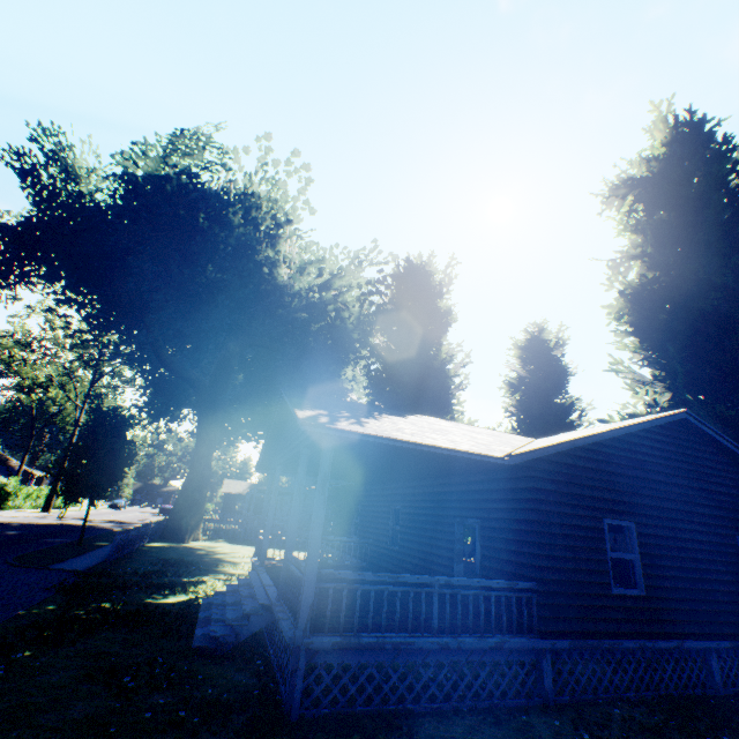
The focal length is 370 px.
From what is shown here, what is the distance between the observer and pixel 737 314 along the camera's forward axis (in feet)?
49.4

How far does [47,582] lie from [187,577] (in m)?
4.57

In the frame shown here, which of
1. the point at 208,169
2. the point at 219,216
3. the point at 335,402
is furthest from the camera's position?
the point at 208,169

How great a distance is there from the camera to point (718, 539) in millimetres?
10141

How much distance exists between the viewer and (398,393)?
21.4 m

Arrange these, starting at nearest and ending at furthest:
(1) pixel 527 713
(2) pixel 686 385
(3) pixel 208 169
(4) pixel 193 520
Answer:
(1) pixel 527 713, (2) pixel 686 385, (3) pixel 208 169, (4) pixel 193 520

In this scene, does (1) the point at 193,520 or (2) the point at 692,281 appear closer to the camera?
(2) the point at 692,281

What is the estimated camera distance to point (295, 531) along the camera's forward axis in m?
8.81

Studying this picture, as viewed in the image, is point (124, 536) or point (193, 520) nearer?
point (124, 536)

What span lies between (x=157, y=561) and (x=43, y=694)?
14.0 m

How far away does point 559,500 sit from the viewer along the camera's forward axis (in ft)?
28.6

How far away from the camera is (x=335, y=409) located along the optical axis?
31.7 ft

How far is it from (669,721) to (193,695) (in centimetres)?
857

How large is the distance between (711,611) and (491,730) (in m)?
7.35

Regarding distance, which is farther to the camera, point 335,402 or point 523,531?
point 335,402

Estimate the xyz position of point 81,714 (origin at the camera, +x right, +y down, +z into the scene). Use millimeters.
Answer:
(-4124, 4934, 5289)

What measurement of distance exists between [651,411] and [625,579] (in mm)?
7269

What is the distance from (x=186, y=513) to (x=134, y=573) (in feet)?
45.0

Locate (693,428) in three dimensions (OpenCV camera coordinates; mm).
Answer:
(9587, 1760, 10938)

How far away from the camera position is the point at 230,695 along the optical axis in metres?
6.23

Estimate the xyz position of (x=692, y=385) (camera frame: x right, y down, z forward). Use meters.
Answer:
(13.74, 0.66, 15.73)

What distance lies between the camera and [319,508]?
6.79m

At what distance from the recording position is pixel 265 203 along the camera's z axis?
27.8 meters
